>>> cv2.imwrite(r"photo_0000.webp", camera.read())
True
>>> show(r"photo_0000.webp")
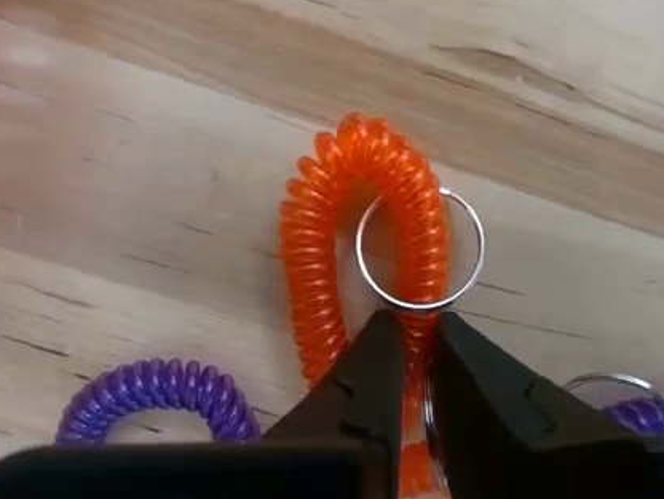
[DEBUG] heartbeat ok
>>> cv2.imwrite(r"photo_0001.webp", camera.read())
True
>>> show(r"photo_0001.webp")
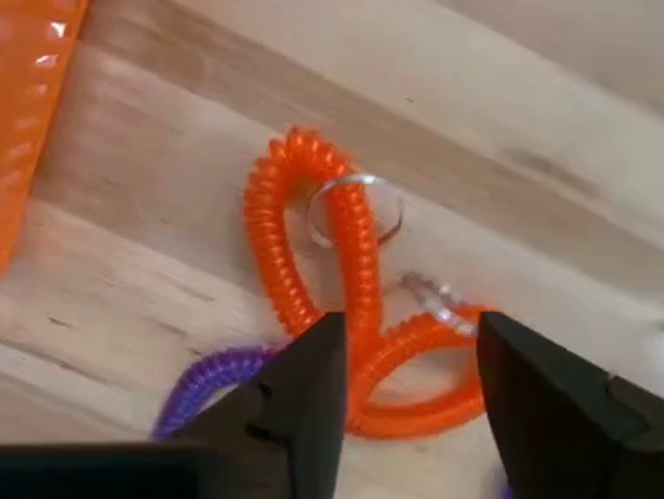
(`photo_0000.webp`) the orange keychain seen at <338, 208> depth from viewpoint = 0.10 m.
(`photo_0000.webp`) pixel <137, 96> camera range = 0.10 m.
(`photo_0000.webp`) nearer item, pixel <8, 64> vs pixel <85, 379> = Pixel <8, 64>.
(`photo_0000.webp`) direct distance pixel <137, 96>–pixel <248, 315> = 0.05 m.
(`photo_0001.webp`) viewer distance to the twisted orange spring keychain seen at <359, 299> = 0.14 m.
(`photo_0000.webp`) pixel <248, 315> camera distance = 0.11 m.
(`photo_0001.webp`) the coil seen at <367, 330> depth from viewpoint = 0.14 m.
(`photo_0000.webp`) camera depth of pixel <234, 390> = 0.11 m.
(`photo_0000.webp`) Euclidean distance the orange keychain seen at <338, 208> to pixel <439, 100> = 0.03 m.
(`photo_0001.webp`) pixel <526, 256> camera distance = 0.14 m.
